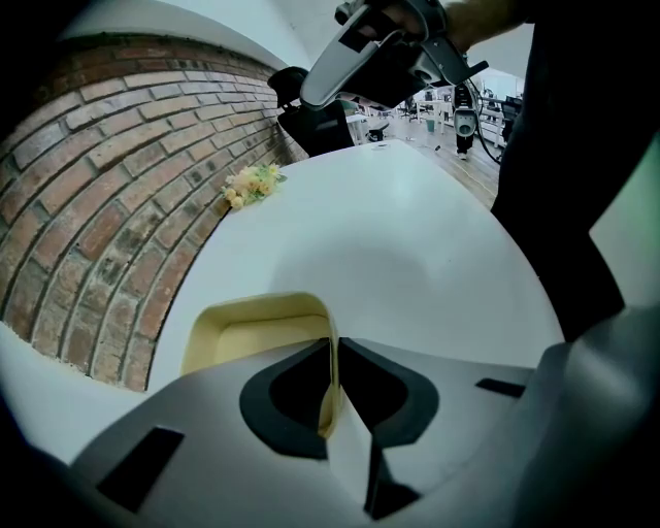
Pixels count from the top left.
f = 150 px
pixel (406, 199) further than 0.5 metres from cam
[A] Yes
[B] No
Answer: [B] No
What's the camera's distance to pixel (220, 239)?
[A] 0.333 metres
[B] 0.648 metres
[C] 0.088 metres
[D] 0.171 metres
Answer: [A] 0.333 metres
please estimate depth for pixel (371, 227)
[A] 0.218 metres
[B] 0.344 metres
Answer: [A] 0.218 metres
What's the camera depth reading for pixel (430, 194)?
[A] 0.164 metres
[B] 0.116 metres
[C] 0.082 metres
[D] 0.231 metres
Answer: [D] 0.231 metres
